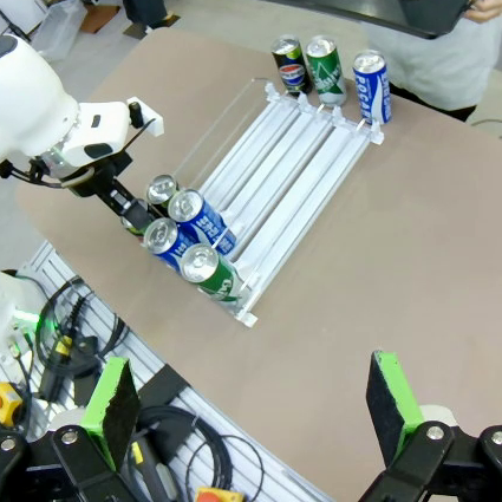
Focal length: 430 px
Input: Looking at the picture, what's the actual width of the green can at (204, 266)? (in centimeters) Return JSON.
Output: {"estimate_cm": 5.1}
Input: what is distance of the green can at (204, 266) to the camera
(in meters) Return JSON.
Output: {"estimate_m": 0.528}
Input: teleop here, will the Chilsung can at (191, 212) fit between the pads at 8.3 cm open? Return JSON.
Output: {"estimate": true}
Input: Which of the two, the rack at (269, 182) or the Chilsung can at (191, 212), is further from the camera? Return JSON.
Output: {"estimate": "rack"}
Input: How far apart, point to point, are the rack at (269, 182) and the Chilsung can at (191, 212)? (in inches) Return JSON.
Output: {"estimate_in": 7.5}
